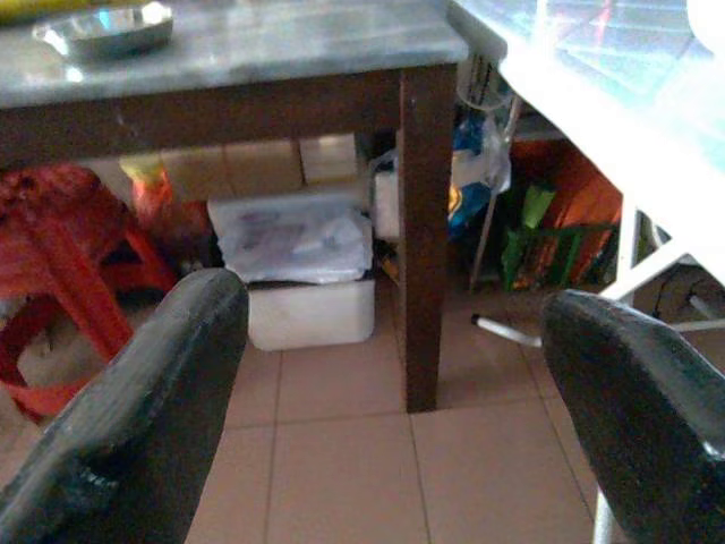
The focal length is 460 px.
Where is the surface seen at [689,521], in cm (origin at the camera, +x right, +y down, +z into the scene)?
(4.3, 3.4, 6.1)

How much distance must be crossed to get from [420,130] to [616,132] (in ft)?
0.800

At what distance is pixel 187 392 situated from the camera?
6.9 cm

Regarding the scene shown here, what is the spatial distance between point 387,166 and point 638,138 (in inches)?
30.94

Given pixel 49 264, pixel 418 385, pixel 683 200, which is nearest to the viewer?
pixel 683 200

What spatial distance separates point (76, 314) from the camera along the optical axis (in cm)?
79.7

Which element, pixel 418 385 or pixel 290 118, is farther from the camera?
pixel 418 385

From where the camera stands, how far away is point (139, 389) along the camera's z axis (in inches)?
2.41

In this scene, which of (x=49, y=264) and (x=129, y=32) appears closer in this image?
(x=129, y=32)

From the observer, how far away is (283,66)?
1.515 ft

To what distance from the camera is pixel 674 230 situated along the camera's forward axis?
28.7 centimetres

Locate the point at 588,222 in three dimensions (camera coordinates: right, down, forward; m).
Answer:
(0.490, -0.103, 0.998)

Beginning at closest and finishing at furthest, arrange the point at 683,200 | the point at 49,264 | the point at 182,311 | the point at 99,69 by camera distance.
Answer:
the point at 182,311 < the point at 683,200 < the point at 99,69 < the point at 49,264

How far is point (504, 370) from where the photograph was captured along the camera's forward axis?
1.010 m

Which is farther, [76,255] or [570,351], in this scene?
[76,255]

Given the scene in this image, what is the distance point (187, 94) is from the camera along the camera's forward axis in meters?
0.497

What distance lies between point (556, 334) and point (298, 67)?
44.0 centimetres

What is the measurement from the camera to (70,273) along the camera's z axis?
0.769 meters

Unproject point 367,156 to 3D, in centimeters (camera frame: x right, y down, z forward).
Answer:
(0.5, -28.0, 113.7)

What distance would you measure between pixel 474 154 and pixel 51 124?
68.1cm

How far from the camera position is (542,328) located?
0.104 m

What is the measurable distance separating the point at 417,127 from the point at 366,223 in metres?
0.490

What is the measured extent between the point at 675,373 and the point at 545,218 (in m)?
1.036
